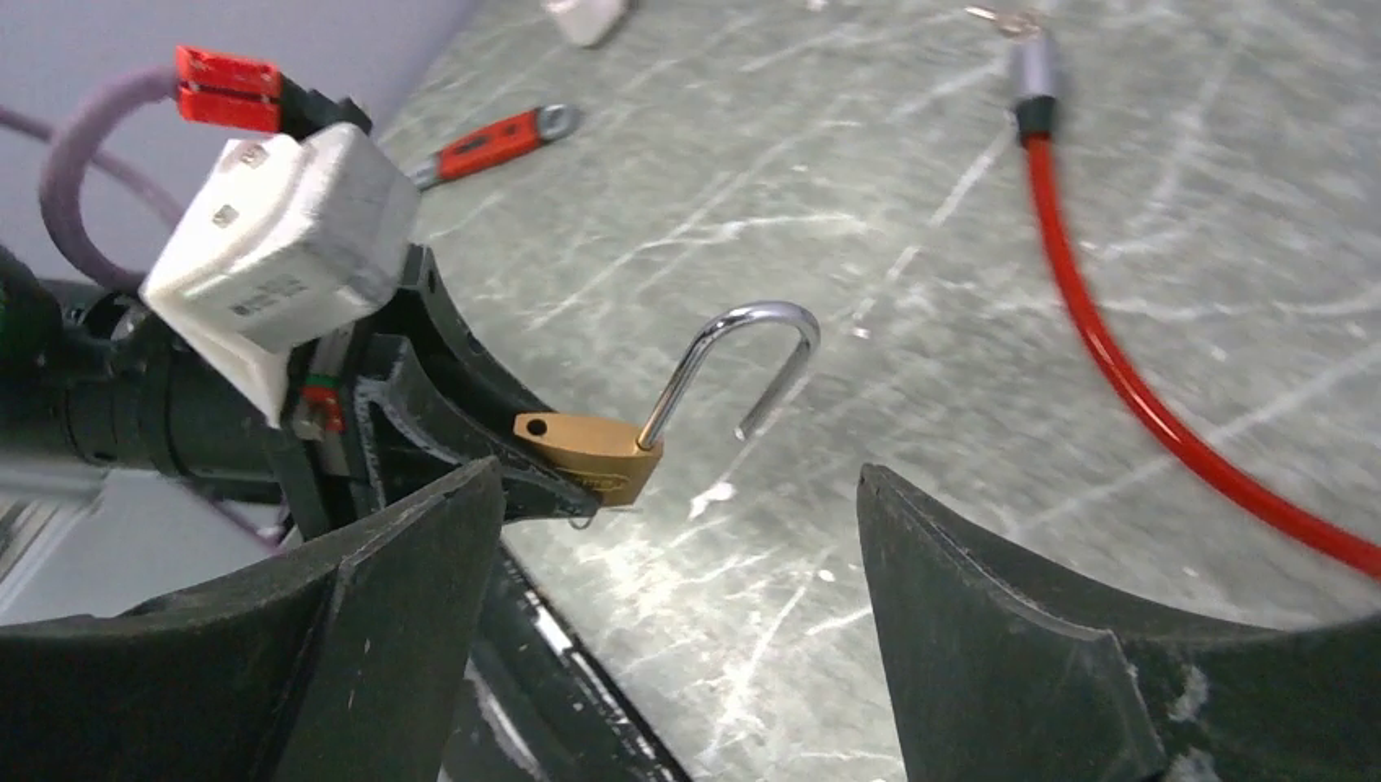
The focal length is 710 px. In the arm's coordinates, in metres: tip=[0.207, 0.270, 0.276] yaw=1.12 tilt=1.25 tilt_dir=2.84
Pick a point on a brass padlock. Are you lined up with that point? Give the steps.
Brass padlock: pixel (601, 452)
Spot straight below the gripper: (901, 577)
Gap right in the picture ≈ -0.075 m
Gap up in the picture ≈ 0.034 m
Picture right, in the arm's axes = (cos(yaw), sin(yaw)) = (cos(1.12), sin(1.12)) = (0.436, 0.900)
Picture up, in the arm's axes = (-sin(yaw), cos(yaw)) = (-0.900, 0.436)
Move = gap right × picture right + gap up × picture up = -0.075 × (0.436, 0.900) + 0.034 × (-0.900, 0.436) = (-0.063, -0.053) m
New position = tip + move = (0.207, 0.270) + (-0.063, -0.053) = (0.144, 0.217) m
Length of the move = √((-0.063)² + (-0.053)²) = 0.082 m
Lined up (within 0.02 m)? 0.082 ≥ 0.02, so no
